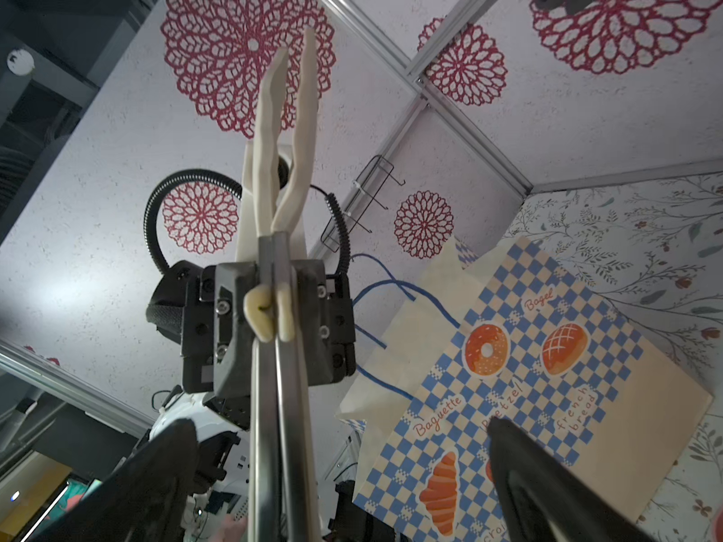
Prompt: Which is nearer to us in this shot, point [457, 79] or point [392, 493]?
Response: point [392, 493]

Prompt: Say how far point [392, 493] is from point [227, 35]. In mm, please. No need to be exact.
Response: 842 millimeters

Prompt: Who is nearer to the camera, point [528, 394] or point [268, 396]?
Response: point [268, 396]

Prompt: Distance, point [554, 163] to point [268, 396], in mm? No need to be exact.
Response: 828 millimeters

